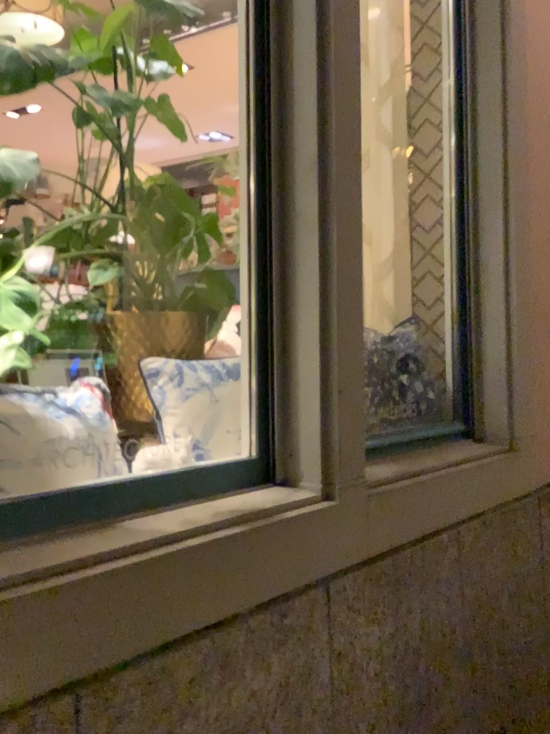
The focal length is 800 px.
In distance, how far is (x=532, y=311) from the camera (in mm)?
2647

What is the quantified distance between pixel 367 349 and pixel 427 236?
623 mm

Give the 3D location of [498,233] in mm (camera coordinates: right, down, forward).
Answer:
(701, -419, 2494)

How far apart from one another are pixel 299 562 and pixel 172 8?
1138mm

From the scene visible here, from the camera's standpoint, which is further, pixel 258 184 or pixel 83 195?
pixel 83 195

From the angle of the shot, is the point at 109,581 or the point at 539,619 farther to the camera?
the point at 539,619

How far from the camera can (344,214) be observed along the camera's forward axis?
164 centimetres

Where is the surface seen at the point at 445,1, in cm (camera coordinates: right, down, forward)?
(56, -120, 257)

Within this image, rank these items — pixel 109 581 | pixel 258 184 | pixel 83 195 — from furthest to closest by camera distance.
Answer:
pixel 83 195 → pixel 258 184 → pixel 109 581

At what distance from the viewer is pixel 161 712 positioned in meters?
1.22

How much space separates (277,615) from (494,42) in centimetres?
195

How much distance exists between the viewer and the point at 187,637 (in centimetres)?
129

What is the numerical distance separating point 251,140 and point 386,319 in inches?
48.6

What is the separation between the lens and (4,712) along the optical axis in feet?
3.33

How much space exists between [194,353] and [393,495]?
613mm

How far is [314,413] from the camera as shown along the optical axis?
166 cm

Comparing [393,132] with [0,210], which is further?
[393,132]

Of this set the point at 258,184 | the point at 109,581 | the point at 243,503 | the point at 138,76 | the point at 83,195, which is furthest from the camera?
the point at 83,195

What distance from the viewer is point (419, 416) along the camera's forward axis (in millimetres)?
2409

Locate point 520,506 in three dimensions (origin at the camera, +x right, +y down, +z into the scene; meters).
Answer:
(0.75, 0.43, 2.49)

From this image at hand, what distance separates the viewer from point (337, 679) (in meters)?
1.61

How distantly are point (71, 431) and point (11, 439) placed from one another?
0.12 metres

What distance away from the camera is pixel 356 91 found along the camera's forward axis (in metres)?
1.66
